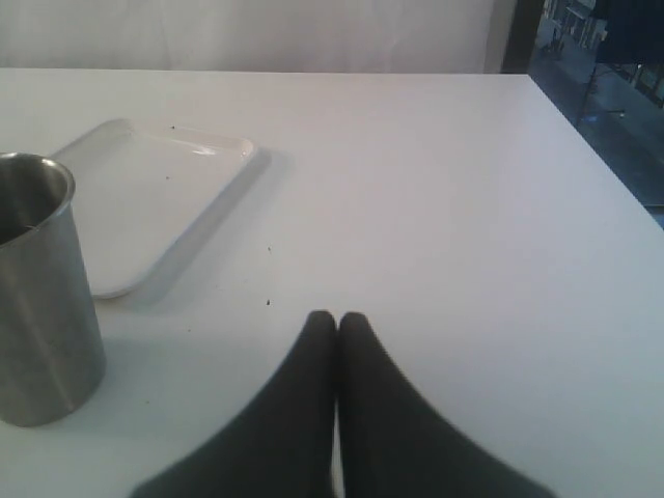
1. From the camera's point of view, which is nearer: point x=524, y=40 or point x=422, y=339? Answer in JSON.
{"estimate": "point x=422, y=339"}
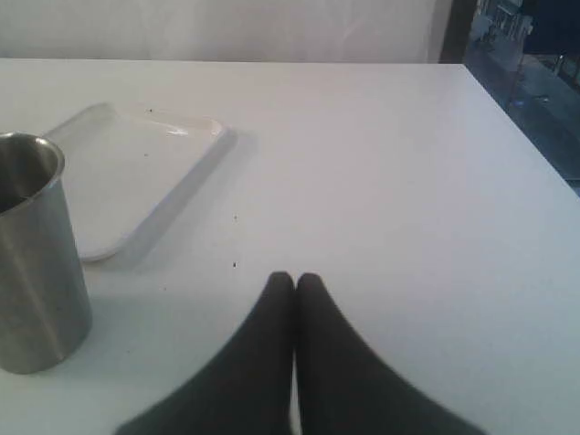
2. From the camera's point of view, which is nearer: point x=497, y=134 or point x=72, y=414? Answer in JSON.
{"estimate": "point x=72, y=414"}
